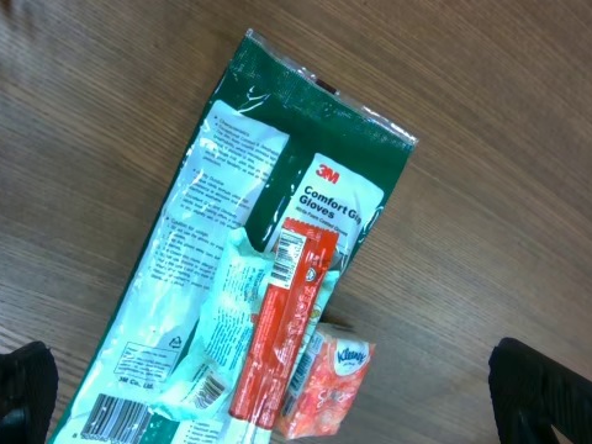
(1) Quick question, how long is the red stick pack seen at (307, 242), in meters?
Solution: I'd say 0.119m.
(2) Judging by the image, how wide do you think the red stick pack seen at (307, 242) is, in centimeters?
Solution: My estimate is 2.7cm.
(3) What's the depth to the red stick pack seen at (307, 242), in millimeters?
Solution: Depth: 230mm.
